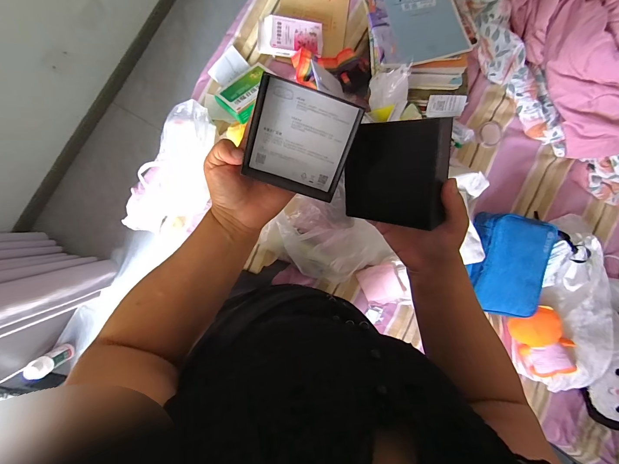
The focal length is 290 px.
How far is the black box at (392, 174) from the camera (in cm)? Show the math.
Opposite edges: (429, 117), (429, 231)
Actual span ~ 11.5 cm
Span in pixels = 231 - 117 = 114 px
Depth = focal length * actual span / span in pixels = 290 * 11.5 / 114 = 29.3 cm
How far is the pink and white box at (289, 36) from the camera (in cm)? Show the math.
Opposite edges: (258, 33), (322, 44)
Actual span ~ 17.7 cm
Span in pixels = sqrt((322 - 258)**2 + (44 - 33)**2) = 65 px
Depth = focal length * actual span / span in pixels = 290 * 17.7 / 65 = 79.0 cm
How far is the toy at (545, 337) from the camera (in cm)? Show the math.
Opposite edges: (540, 305), (567, 374)
Actual span ~ 21.9 cm
Span in pixels = sqrt((567 - 540)**2 + (374 - 305)**2) = 74 px
Depth = focal length * actual span / span in pixels = 290 * 21.9 / 74 = 85.8 cm
